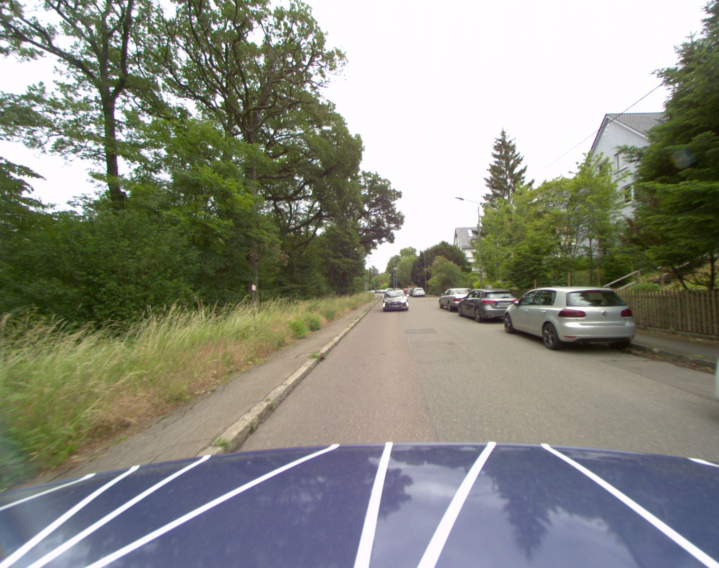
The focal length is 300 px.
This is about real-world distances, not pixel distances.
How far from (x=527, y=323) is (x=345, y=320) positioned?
957 centimetres

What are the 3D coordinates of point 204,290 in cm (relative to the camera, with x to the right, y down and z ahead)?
(-678, 30, 1439)

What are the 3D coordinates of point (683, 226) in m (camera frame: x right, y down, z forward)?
(6.53, -1.17, 5.48)

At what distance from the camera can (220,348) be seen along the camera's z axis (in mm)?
6372

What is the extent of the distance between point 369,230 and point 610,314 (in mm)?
41467

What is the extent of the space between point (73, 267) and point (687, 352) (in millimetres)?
16856

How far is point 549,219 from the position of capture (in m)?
16.1

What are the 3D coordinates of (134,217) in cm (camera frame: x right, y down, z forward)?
(-753, -224, 1125)

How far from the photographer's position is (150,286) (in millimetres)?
10471

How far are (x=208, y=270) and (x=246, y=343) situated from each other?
7502 mm

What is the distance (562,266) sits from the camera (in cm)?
1512

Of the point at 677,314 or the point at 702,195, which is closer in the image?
the point at 702,195

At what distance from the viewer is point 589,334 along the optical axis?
5933 millimetres

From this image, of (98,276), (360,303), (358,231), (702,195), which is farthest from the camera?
(358,231)

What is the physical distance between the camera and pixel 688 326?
657cm

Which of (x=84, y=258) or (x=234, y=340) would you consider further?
(x=84, y=258)

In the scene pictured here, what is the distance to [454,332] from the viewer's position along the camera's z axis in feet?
35.4

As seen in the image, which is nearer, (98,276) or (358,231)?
(98,276)

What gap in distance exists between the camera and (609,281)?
13.6 m

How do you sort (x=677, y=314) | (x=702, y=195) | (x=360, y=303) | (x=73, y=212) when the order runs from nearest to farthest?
(x=702, y=195) < (x=677, y=314) < (x=73, y=212) < (x=360, y=303)

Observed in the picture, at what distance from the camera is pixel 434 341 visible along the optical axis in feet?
30.2

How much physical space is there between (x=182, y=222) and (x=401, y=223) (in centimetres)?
3474

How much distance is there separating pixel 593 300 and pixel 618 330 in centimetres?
77
